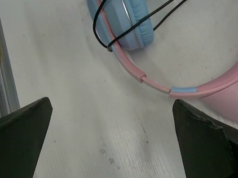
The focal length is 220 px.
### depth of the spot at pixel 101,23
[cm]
approx. 21.4 centimeters

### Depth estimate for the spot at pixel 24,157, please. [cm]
approx. 11.3 centimeters

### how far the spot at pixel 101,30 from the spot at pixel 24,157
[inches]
approx. 5.7 inches

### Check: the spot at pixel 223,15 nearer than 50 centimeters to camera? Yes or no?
yes

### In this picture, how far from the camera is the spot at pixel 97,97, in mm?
approx. 277 millimeters

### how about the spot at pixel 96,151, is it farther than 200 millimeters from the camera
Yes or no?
yes

